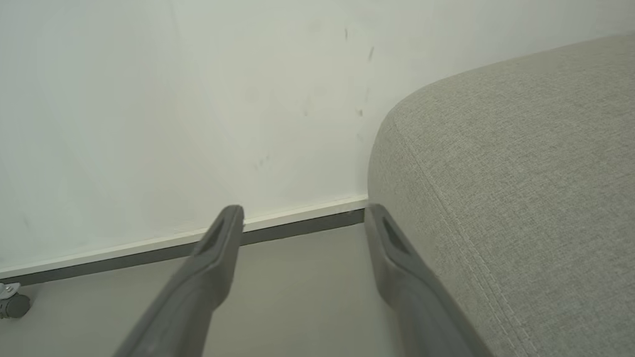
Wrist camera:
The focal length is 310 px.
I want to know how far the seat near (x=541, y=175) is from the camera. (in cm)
18.9
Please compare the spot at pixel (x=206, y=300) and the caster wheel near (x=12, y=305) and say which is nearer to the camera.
spot at pixel (x=206, y=300)
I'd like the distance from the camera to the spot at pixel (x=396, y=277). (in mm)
80
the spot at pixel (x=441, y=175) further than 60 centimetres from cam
no
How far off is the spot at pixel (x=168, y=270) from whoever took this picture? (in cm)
69.3
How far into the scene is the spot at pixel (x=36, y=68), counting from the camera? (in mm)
487
